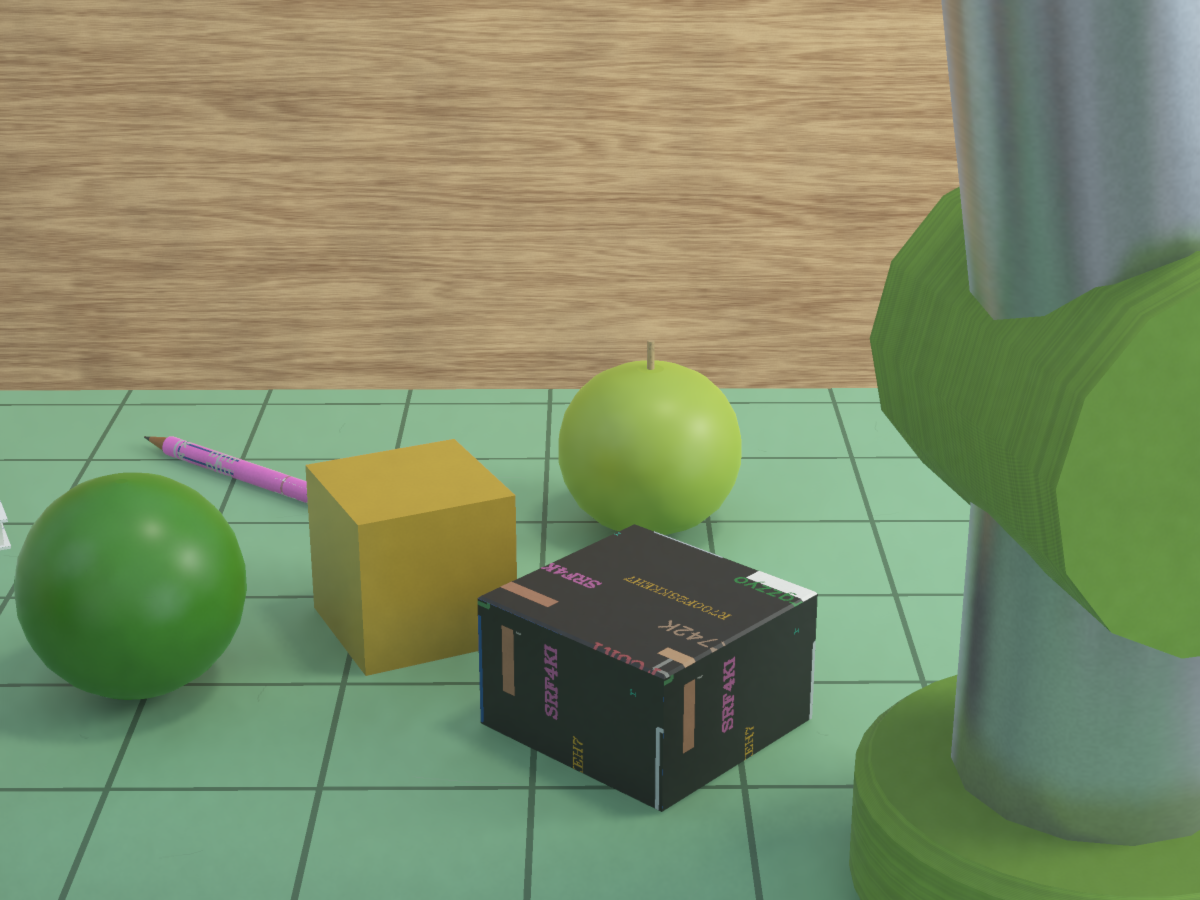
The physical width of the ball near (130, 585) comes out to seven centimetres.
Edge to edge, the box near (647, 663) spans ten centimetres.
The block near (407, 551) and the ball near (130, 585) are eight centimetres apart.
